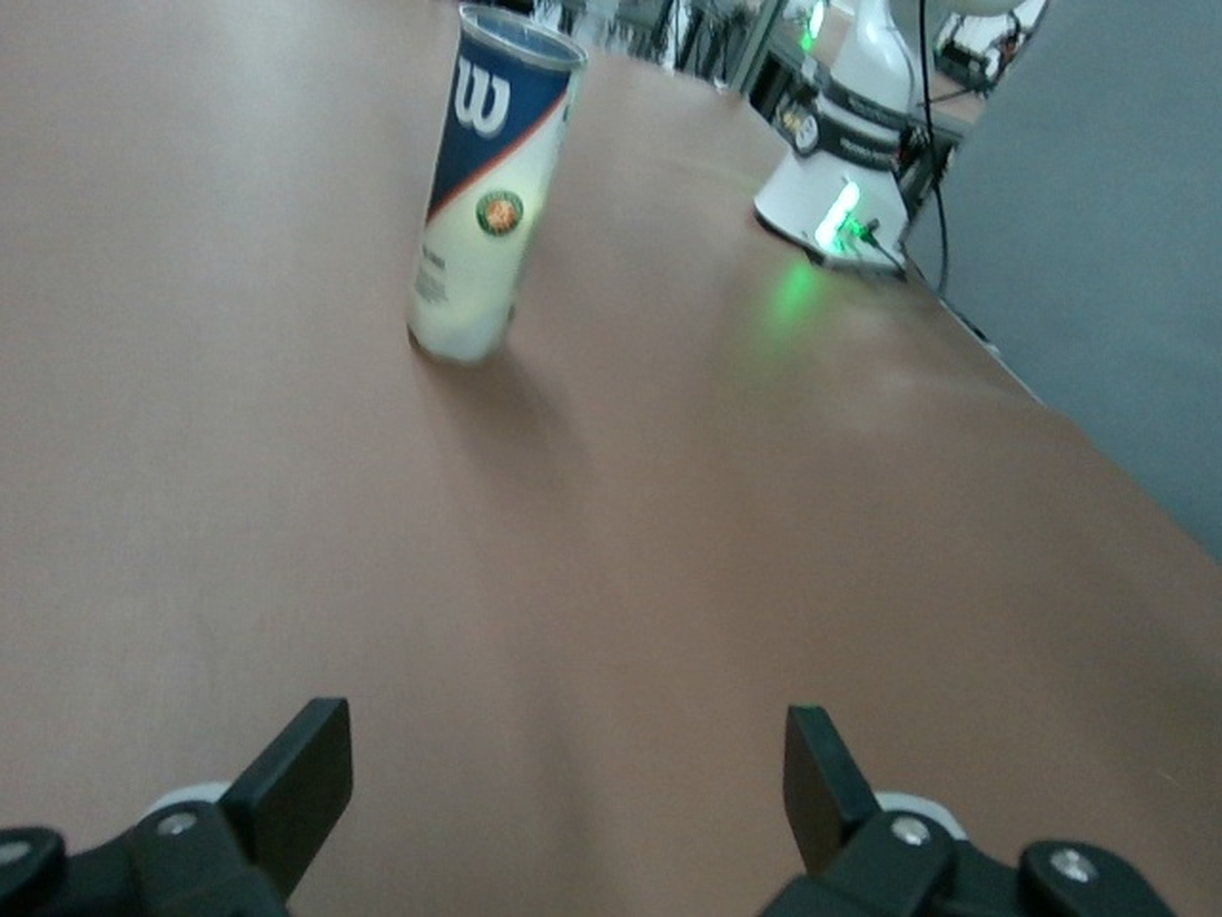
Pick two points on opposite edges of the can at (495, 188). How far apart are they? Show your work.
Physical size ≈ 7.0 cm
Endpoints: (433, 177), (546, 197)
Size in the image = √((546 − 433)² + (197 − 177)²) = 115 px
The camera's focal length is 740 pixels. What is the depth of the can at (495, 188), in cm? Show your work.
Depth = focal length × physical size ÷ size in the image = 740 × 7.0 ÷ 115 = 45.0 cm
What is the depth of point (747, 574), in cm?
46.9
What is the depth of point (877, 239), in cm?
94.3
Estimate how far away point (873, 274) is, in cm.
96.4
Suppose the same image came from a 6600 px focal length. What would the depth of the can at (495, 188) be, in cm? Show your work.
Depth = focal length × physical size ÷ size in the image = 6600 × 7.0 ÷ 115 = 401.7 cm
